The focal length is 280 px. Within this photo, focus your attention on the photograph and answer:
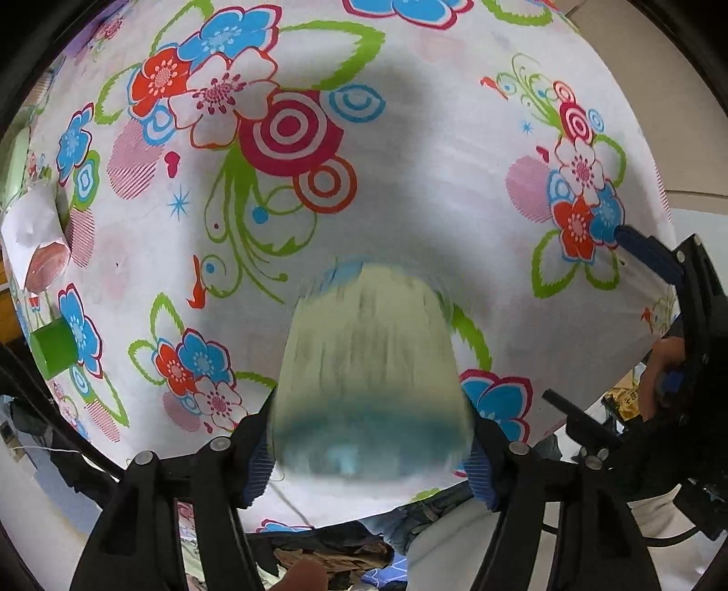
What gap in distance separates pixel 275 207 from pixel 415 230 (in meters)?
0.070

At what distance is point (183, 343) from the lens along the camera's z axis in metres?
0.153

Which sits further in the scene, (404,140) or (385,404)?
(404,140)

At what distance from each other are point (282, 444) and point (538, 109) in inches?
7.93

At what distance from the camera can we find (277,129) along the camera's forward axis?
0.372 feet

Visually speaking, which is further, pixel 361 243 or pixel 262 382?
pixel 262 382

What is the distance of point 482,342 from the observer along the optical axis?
14.7 cm

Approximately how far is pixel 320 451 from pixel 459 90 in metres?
0.171

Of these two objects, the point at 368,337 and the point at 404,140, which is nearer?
the point at 368,337

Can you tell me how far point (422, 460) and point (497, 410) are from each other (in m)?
0.113

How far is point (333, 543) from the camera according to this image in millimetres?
612

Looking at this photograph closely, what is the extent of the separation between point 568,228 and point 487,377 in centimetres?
10.2

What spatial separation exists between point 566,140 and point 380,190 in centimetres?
11.9

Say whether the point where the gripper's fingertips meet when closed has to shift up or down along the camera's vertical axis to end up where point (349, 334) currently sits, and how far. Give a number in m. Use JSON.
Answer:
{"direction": "up", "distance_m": 0.029}

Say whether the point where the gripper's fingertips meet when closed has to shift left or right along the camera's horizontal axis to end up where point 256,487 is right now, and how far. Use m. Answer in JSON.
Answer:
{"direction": "left", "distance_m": 0.033}

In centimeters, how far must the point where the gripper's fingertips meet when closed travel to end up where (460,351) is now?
5.8

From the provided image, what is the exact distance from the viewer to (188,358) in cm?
15.6

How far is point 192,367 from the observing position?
0.158 m

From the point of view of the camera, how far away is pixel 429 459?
0.246ft

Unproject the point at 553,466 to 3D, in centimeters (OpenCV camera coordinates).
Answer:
(6.0, 4.8, 6.6)

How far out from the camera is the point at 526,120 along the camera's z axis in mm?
106

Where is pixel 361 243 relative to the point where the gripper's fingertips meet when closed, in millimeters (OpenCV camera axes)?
(-2, -70, 2)

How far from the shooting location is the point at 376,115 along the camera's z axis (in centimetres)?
11.1

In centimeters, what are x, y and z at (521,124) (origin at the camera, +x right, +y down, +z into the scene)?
(8.4, -10.5, 10.7)

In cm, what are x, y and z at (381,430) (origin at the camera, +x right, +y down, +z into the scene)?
(0.4, 3.1, 7.3)

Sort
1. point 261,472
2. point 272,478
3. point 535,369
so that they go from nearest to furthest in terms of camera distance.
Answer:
point 261,472 < point 535,369 < point 272,478

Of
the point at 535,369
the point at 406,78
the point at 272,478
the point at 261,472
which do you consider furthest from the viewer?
the point at 272,478
